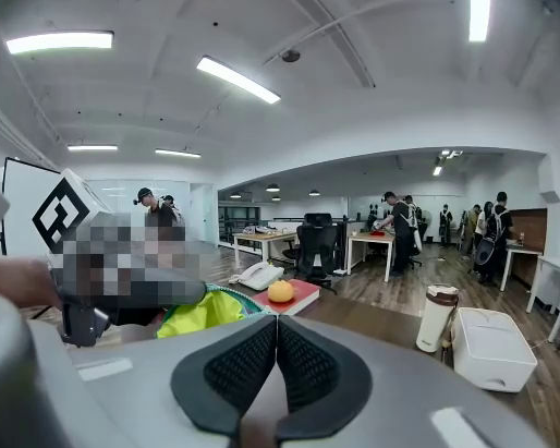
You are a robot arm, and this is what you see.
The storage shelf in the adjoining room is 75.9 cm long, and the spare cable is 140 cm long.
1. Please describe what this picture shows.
The picture shows a gripper's view of a table holding a telephone, a red book with an orange object on it, a bright yellow item, a tumbler and a white box, in a large room where several people are standing near other desks.
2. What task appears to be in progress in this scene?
A hand-held gripper appears to be used to handle objects on a table.
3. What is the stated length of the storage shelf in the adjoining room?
75.9 cm
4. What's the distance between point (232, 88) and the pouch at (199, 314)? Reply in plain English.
Around 372 centimeters.
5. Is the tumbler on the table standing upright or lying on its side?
Standing upright
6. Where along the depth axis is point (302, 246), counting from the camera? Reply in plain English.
About 205 centimeters.
